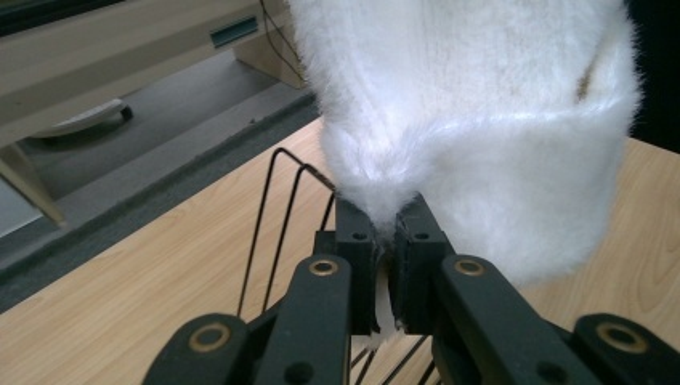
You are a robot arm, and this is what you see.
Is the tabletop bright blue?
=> No, the tabletop is a light wood colour.
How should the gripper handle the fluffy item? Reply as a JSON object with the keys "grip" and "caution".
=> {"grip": "Pinch a fold gently but firmly so the soft material doesn't slip.", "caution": "Move slowly and keep it from snagging on the wire rack."}
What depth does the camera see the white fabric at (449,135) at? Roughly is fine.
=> 94 millimeters
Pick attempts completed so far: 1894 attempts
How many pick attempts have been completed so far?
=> So far, 1894 pick attempts have been completed.
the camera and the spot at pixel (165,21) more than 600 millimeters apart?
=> yes
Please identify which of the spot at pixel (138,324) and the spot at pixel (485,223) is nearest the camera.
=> the spot at pixel (485,223)
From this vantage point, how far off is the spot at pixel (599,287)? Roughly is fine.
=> 340 millimeters
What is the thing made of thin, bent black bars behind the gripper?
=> It looks like a black wire rack.
